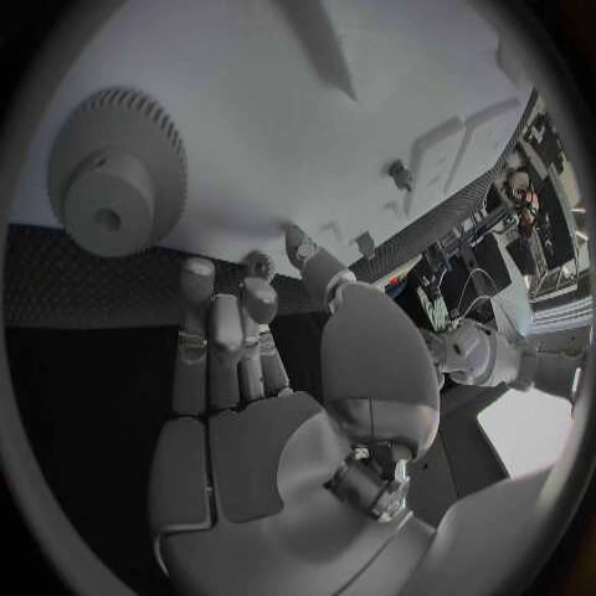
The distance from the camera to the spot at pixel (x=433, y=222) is 27 cm.
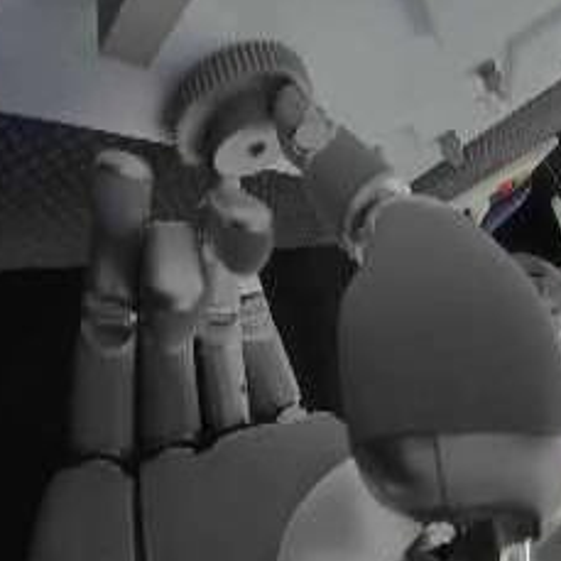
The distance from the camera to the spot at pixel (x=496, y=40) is 14 cm.
